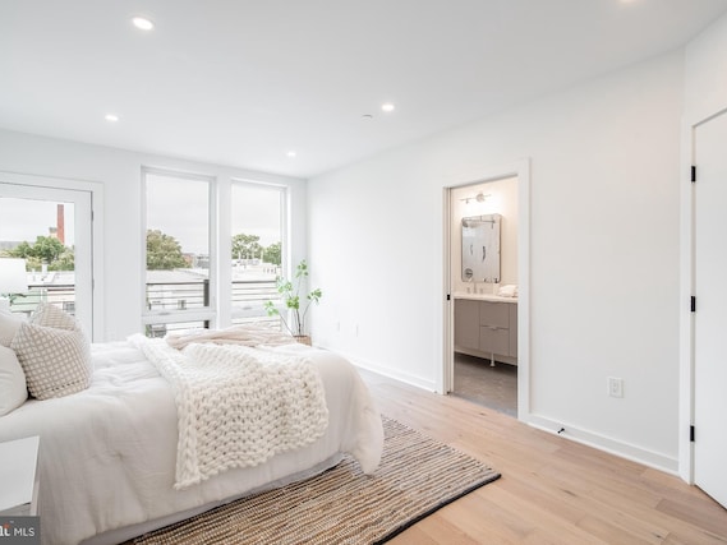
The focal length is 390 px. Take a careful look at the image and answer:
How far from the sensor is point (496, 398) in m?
3.61

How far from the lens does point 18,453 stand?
1264mm

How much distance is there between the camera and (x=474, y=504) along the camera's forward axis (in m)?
2.01

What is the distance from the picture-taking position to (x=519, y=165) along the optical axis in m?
3.08

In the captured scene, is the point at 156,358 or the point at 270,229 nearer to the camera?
the point at 156,358

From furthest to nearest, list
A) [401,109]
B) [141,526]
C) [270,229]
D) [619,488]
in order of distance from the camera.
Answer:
[270,229] → [401,109] → [619,488] → [141,526]

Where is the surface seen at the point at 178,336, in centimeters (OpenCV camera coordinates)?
(-125, 43, 265)

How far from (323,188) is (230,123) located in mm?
1956

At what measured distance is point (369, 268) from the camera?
15.0 feet

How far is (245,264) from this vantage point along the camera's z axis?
5174 mm

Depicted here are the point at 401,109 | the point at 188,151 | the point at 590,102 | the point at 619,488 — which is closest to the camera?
the point at 619,488

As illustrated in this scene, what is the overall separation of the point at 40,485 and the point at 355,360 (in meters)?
3.52

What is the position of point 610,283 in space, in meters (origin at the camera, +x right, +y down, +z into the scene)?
(1.61, 0.07, 2.59)

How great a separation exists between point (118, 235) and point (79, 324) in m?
2.51

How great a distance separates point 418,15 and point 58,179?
3778 millimetres

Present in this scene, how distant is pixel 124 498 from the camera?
1.62 metres

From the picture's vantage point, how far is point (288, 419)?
6.56ft

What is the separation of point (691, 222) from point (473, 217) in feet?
9.97

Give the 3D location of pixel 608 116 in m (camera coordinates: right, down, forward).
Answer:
(1.60, -1.02, 2.59)

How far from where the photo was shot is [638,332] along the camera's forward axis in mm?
2472

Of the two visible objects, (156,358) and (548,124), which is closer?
(156,358)

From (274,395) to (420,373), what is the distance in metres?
2.25
